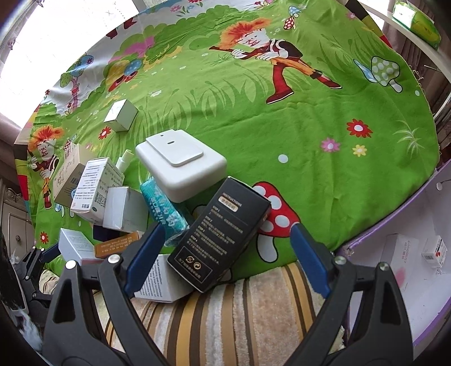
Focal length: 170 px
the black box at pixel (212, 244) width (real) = 4.0 centimetres
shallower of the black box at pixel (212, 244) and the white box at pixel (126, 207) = the black box
